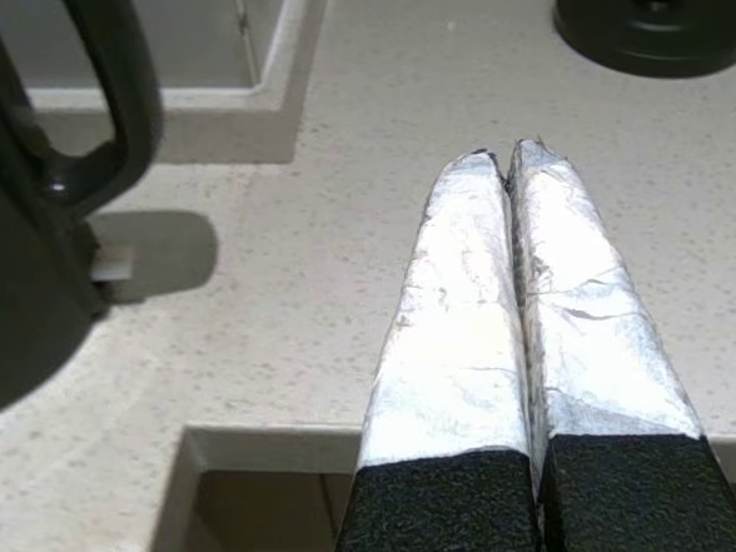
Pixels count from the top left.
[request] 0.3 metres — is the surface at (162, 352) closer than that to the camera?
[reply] no
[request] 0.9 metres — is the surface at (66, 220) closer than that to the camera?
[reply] yes
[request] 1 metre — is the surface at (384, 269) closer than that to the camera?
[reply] yes
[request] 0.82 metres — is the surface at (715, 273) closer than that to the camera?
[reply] yes
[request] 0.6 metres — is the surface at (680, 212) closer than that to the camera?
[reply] yes
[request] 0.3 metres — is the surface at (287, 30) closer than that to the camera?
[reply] no
